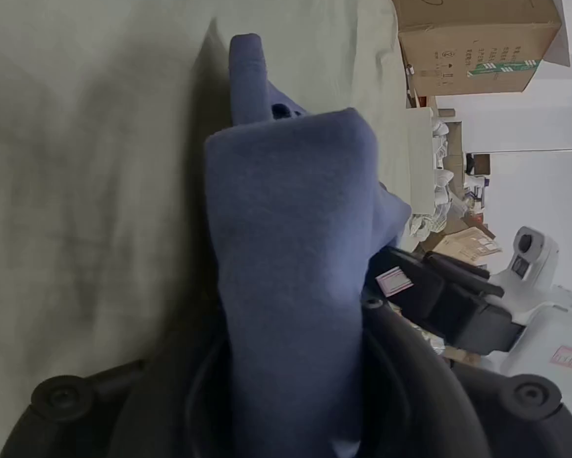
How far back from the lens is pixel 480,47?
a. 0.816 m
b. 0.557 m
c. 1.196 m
b
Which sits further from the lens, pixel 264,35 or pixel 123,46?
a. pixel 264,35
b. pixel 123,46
a
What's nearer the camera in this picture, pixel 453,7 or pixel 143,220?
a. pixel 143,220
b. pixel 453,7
a
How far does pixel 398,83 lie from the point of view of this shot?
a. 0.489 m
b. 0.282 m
a
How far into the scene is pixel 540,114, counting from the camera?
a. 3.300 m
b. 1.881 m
b
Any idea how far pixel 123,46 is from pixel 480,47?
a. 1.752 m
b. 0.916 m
b
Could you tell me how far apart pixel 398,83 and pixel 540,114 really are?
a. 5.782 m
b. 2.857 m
b
